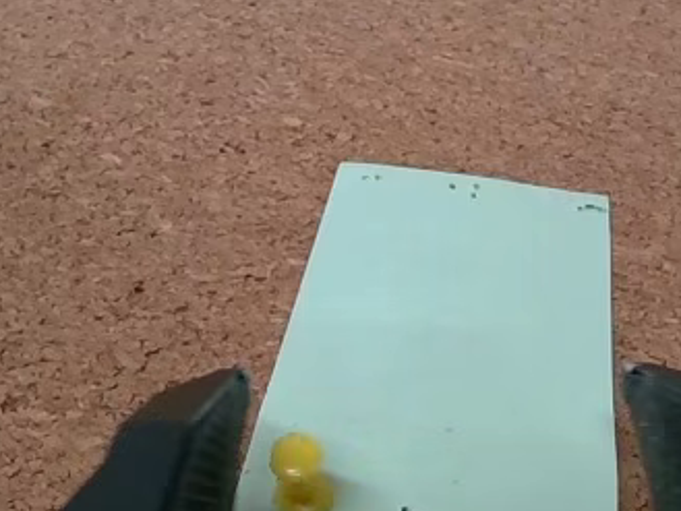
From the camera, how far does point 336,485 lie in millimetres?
110

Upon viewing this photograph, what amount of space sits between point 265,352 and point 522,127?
76 millimetres

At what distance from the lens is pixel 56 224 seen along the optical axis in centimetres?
14.7

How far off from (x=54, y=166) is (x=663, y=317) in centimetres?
11.4

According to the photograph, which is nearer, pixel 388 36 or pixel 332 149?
pixel 332 149

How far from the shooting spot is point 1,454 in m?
0.114

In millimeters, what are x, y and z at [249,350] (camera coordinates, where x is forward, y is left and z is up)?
(127, 14, -15)

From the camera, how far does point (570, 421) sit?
11.7 cm

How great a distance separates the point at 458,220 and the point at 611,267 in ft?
0.092

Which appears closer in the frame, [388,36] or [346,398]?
[346,398]

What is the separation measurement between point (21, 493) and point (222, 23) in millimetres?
123

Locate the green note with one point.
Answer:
(460, 356)

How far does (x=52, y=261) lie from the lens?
0.141 m

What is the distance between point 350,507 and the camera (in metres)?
0.108

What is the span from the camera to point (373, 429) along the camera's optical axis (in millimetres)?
117

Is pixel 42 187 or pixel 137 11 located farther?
pixel 137 11

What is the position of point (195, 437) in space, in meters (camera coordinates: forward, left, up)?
(0.086, 0.016, -0.020)

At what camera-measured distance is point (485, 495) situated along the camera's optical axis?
109 millimetres
